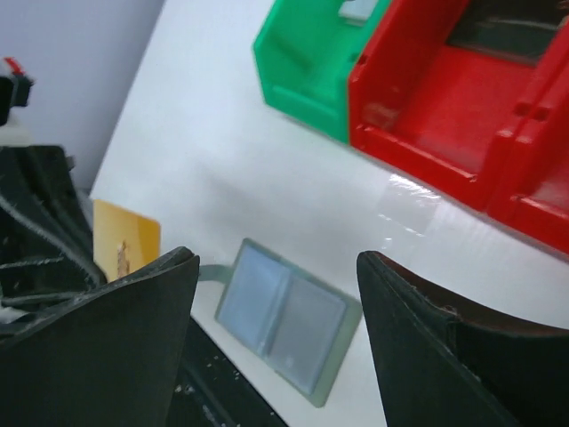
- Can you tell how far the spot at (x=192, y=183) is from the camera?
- 0.478 m
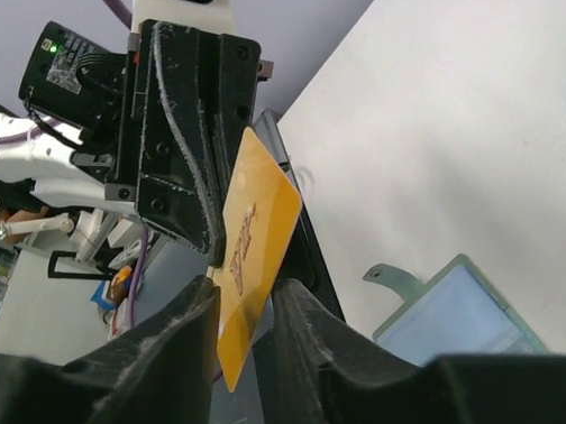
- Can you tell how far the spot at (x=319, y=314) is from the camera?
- 0.102 m
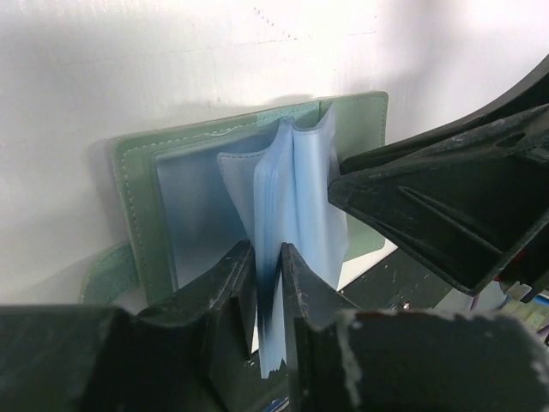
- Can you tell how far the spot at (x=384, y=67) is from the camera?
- 0.192 m
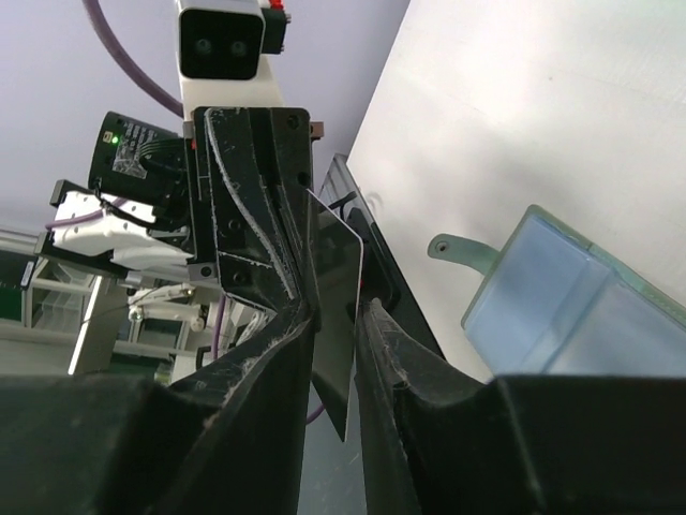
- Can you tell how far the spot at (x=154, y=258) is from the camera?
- 0.495 m
